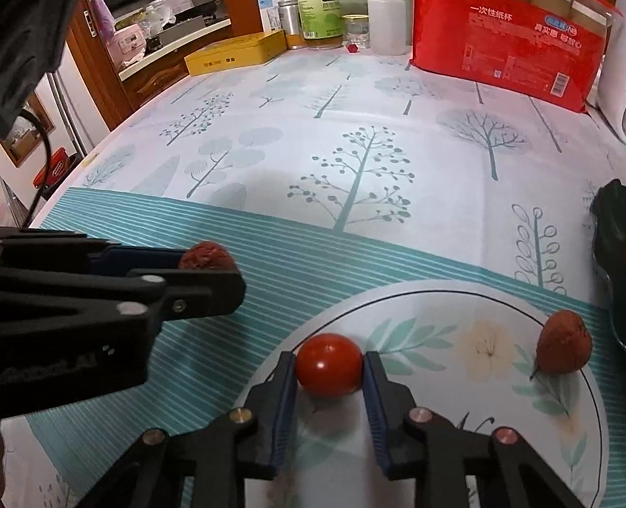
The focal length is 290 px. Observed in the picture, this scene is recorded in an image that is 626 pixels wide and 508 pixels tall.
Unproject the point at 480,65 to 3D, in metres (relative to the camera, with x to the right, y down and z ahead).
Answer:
(0.212, -0.258, 0.278)

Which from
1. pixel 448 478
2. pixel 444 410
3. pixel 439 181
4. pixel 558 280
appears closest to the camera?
pixel 448 478

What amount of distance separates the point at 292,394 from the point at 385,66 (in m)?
0.419

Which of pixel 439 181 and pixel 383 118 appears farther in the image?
pixel 383 118

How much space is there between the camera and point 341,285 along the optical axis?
147 millimetres

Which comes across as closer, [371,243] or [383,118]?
[371,243]

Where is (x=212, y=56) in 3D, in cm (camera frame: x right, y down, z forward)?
(-18.9, -37.1, 42.9)

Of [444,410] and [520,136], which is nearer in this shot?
[444,410]

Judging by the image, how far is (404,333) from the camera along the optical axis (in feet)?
0.418

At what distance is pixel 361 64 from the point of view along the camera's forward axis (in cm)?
35.5

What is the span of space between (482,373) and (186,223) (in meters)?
0.203

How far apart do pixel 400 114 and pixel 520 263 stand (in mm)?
179

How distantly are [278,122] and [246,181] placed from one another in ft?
0.293

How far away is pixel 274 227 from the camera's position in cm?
17.8

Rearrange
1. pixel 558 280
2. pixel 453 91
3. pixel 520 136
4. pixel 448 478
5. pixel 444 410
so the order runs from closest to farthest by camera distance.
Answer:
pixel 448 478, pixel 444 410, pixel 558 280, pixel 520 136, pixel 453 91

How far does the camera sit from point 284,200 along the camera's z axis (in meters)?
0.191

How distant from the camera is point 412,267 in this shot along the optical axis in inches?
5.81

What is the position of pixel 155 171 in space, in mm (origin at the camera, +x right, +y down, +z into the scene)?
(-155, -84, 251)

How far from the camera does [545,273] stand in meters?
0.132

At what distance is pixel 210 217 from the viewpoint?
193 mm

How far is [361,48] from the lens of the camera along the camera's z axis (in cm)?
41.6

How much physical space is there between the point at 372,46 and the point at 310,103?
23.8cm

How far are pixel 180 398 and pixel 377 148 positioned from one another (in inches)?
8.43
